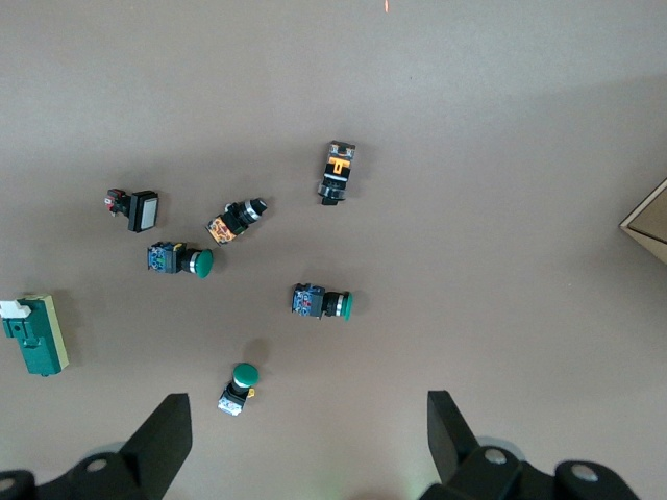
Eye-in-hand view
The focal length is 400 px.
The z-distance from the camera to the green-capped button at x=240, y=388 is 58.5 cm.
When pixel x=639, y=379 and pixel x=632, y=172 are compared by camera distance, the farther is pixel x=639, y=379.
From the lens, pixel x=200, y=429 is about 65.0 cm away.
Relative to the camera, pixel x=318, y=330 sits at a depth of 57.5 cm.
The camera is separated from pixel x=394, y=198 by 50.6 cm.
